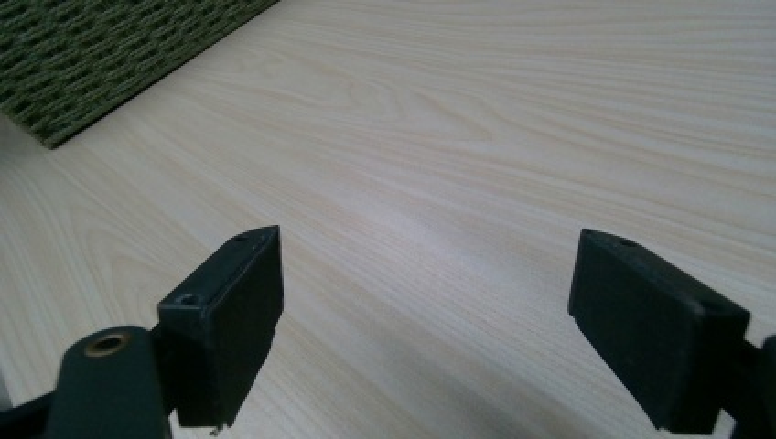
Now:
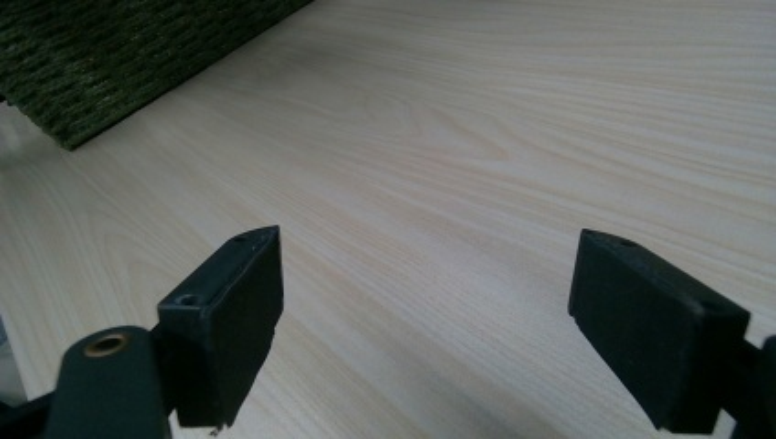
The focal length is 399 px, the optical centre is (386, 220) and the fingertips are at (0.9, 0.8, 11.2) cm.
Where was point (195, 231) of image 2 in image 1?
[179, 225]
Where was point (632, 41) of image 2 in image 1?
[618, 17]
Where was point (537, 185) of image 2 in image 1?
[522, 165]
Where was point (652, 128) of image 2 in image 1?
[638, 104]
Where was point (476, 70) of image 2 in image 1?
[460, 52]
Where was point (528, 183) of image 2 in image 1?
[513, 163]
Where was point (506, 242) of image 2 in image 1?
[491, 222]
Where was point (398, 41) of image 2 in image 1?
[381, 27]
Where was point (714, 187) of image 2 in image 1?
[700, 159]
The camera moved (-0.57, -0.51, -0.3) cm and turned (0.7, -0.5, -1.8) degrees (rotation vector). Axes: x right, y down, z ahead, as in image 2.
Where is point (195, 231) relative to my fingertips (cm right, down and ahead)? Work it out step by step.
In image 1: (179, 225)
Lens distortion: small
With the camera's turn undone = (179, 225) rotated by (-0.7, 0.5, 1.8) degrees = (183, 223)
Disparity in x = 183 - 195 = -12 px
Pixels from centre = 183 - 386 = -203 px
Depth = (focal length × move right - pixels from centre × move ahead) / disparity = (399 × (-0.57) - (-203) × (-0.3)) / (-12) = (-227.43 - 60.9) / (-12) = -288.33 / (-12) = 24.0 cm
Right of the camera = (x - centre x) × depth / focal length = (195 - 386) × 24.0 / 399 = -11.5 cm
Down from the camera = (y - centre y) × depth / focal length = (231 - 220) × 24.0 / 399 = 0.7 cm
From the fingertips = (right, down, depth) - fingertips = (-11.5, 0.7, 24.0) - (0.9, 0.8, 11.2) = (-12.4, -0.1, 12.8) cm
Between the fingers? no
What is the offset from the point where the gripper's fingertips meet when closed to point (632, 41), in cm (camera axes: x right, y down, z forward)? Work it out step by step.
In image 1: (618, 17)
Lens distortion: small, but the parallax is too slight for a reliable depth
Depth ≈ 24.9 cm
Right of the camera ≈ 15.5 cm
Down from the camera ≈ -11.4 cm
From the fingertips = (right, down, depth) - fingertips = (15.5, -11.4, 24.9) - (0.9, 0.8, 11.2) = (14.6, -12.2, 13.7) cm
Between the fingers? no
